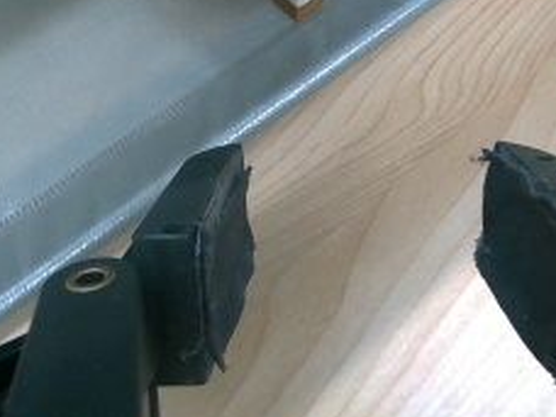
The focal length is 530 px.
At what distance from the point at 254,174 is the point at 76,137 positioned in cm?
6.7

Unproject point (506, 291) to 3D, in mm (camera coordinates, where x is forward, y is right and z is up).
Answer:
(101, 45, -16)

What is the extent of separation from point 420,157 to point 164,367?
142 mm

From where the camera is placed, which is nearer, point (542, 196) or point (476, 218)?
point (542, 196)

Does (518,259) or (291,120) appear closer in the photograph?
(518,259)

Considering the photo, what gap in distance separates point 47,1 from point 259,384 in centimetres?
16.8

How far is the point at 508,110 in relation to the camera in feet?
0.671

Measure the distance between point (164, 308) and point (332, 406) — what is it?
11.6cm

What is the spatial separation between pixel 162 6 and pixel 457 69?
0.399 feet

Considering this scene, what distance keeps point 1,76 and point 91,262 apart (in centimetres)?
15.9

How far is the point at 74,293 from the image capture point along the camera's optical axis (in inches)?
2.97

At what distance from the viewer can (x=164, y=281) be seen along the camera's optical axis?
8.3 cm

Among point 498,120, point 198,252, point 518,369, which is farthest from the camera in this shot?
point 498,120

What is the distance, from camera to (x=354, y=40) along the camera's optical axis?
210 millimetres

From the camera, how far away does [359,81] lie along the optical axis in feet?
0.682

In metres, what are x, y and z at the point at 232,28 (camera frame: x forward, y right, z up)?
(0.212, -0.017, 0.072)

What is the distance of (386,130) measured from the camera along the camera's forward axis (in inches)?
7.99

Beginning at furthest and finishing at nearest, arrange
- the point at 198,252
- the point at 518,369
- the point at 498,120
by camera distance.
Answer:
1. the point at 498,120
2. the point at 518,369
3. the point at 198,252

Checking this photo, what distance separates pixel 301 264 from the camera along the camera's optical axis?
7.56 inches

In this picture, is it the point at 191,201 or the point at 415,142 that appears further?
the point at 415,142

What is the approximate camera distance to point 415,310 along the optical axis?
7.38 inches

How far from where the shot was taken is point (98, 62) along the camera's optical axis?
210 millimetres

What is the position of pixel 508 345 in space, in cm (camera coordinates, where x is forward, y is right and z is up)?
(18.4, 8.3, -4.9)
